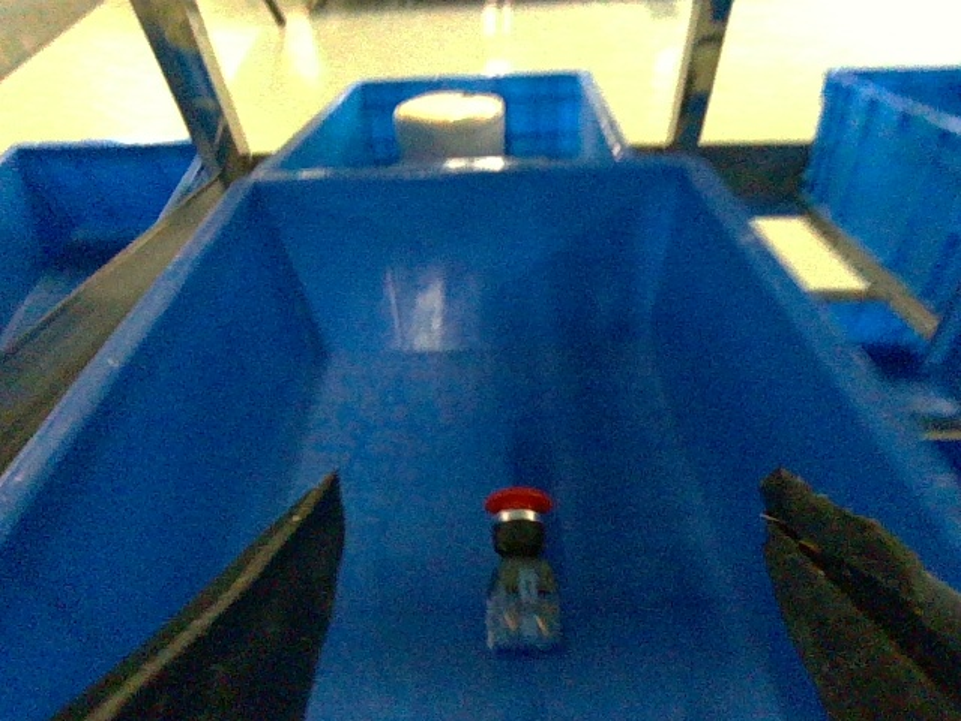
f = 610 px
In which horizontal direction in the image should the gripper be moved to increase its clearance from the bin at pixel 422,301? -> right
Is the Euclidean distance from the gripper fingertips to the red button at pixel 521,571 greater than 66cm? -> no
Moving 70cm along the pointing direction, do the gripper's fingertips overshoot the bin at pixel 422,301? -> yes
